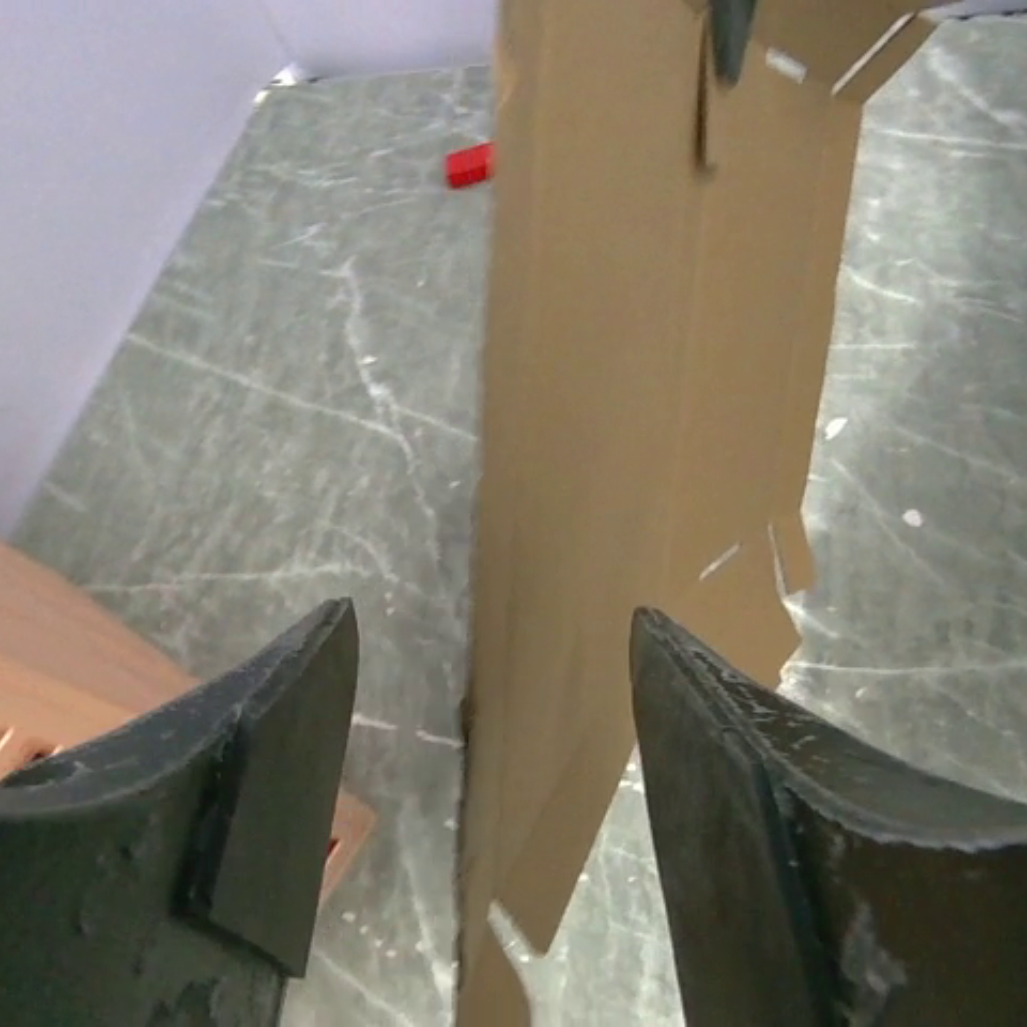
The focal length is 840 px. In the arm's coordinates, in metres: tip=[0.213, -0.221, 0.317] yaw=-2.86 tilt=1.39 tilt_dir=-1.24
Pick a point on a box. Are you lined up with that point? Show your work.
Box: pixel (634, 319)
Where the gripper would land if lowered straight down: (700, 859)
Gap right in the image ≈ 0.024 m, after correcting for the viewing angle (in raw pixels, the point is left of the landing spot)
Gap up in the image ≈ 0.092 m
Image right, in the arm's axes = (cos(yaw), sin(yaw)) = (cos(-2.86), sin(-2.86)) = (-0.961, -0.278)
Image up, in the arm's axes = (-sin(yaw), cos(yaw)) = (0.278, -0.961)
Move = gap right × image right + gap up × image up = 0.024 × (-0.961, -0.278) + 0.092 × (0.278, -0.961) = (0.003, -0.095) m
Goal = tip + move = (0.213, -0.221) + (0.003, -0.095) = (0.216, -0.316) m
Distance to move = √(0.003² + (-0.095)²) = 0.095 m
Lined up (within 0.02 m)? 0.095 ≥ 0.02, so no
